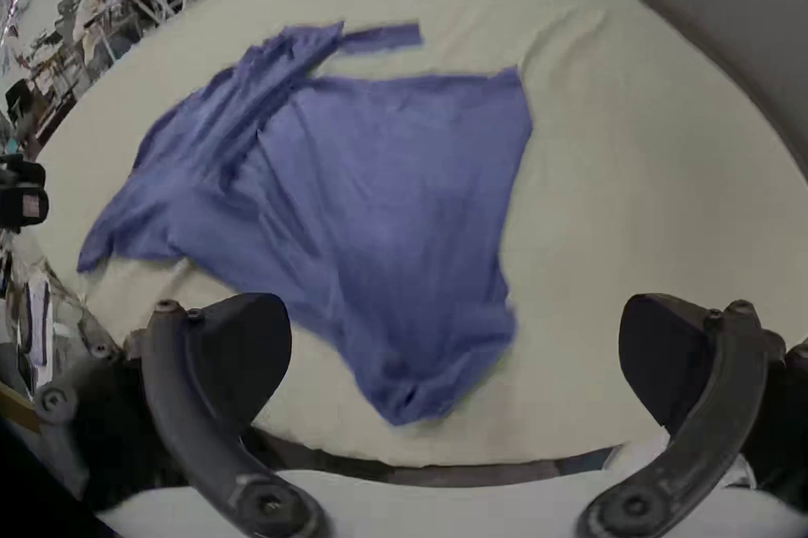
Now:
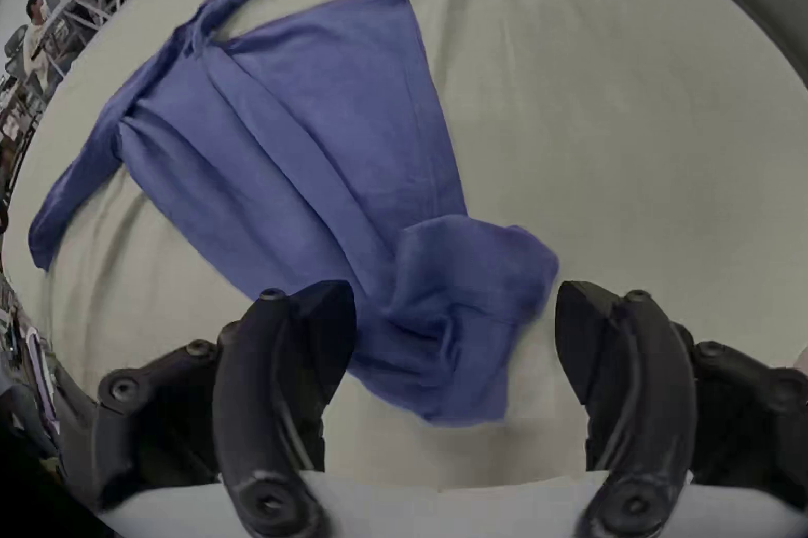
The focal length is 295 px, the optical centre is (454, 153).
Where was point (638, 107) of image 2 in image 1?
[647, 178]
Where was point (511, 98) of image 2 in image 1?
[563, 166]
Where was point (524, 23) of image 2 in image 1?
[572, 111]
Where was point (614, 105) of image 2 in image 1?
[630, 176]
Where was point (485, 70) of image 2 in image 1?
[545, 145]
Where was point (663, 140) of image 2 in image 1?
[663, 202]
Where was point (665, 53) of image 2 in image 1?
[673, 139]
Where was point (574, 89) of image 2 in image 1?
[604, 164]
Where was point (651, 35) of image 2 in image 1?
[665, 124]
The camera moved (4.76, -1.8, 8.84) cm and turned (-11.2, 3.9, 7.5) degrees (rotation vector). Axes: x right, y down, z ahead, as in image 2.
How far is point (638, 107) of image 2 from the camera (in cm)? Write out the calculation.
In image 1: (647, 178)
Lens distortion: too large to triangulate
Estimated depth ~ 18.9 cm
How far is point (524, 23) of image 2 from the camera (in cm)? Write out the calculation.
In image 1: (572, 111)
Lens distortion: too large to triangulate
Estimated depth ~ 24.4 cm
